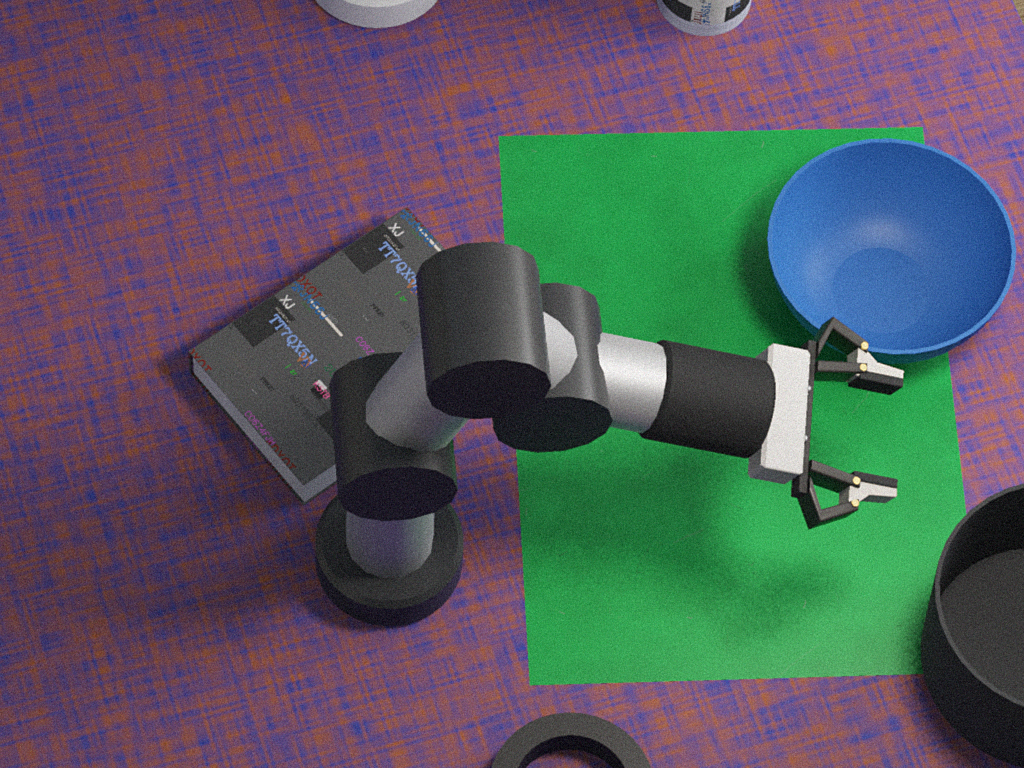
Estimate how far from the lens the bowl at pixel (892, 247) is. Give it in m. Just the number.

2.96

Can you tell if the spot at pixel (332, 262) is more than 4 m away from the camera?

no

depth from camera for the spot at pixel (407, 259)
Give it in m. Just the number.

2.91

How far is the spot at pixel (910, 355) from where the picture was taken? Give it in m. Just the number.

2.85

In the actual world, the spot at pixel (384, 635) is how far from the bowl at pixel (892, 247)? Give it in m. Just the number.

0.47

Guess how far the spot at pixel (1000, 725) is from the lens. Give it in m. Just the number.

2.74

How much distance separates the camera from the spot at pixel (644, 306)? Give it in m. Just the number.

2.94

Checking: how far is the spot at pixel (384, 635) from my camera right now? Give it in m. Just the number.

2.81

